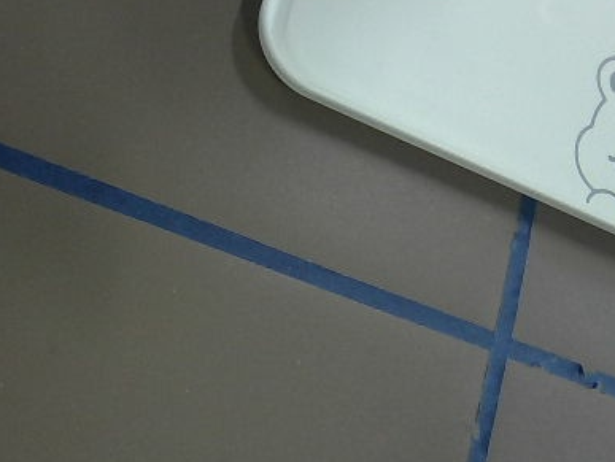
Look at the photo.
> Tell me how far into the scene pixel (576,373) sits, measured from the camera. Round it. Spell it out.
Thirty-eight centimetres.
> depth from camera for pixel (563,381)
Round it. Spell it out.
Thirty-seven centimetres.
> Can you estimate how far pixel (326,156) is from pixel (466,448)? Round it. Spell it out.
Fifteen centimetres.
